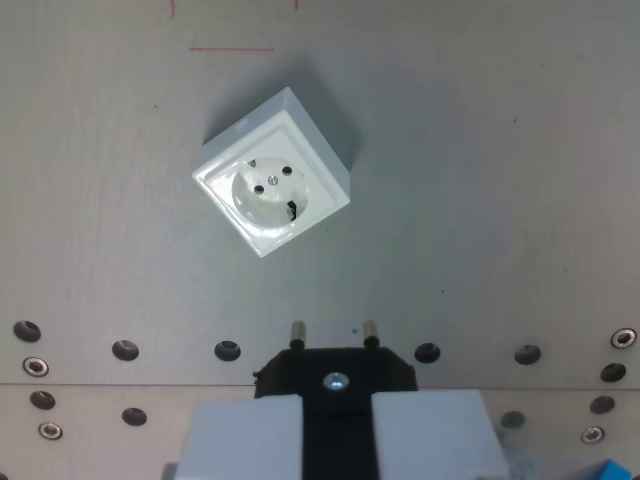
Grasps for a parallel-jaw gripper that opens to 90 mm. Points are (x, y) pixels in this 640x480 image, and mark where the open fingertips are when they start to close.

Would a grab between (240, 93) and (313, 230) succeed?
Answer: Yes

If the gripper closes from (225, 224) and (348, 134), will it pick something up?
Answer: Yes

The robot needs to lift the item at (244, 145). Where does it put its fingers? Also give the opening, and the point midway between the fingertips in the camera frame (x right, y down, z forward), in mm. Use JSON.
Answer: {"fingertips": [[225, 108], [318, 225]], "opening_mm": 85, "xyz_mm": [-28, -42, 340]}

